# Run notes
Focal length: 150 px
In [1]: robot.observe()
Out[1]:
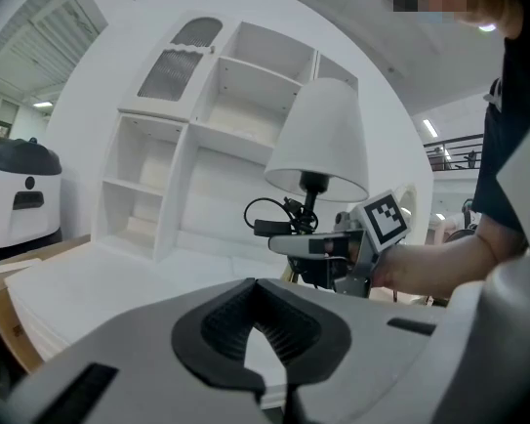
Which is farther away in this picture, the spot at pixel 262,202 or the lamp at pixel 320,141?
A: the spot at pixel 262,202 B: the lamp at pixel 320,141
A
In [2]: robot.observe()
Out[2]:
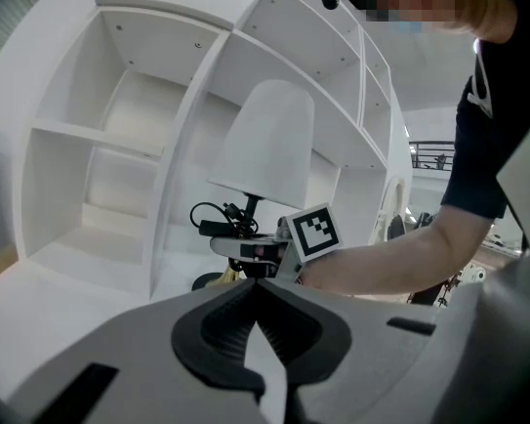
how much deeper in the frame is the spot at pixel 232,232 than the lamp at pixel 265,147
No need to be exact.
6 centimetres
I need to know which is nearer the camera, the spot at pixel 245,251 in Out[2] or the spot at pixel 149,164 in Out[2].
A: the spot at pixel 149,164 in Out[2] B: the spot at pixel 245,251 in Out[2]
B
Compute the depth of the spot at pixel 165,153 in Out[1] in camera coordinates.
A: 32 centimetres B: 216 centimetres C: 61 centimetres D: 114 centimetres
C
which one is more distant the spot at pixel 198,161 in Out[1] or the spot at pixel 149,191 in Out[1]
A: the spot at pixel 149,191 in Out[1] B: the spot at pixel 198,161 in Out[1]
B
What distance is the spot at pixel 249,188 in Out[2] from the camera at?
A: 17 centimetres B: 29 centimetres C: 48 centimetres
A
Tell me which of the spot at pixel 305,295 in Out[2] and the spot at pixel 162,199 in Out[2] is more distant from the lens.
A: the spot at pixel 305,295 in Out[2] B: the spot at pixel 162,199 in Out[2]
B
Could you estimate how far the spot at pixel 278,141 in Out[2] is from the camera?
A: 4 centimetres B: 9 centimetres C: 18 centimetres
C
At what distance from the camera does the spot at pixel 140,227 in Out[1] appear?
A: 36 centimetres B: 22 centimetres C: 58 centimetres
C
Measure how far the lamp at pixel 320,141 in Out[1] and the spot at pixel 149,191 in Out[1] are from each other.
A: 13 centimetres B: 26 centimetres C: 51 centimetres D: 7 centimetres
C
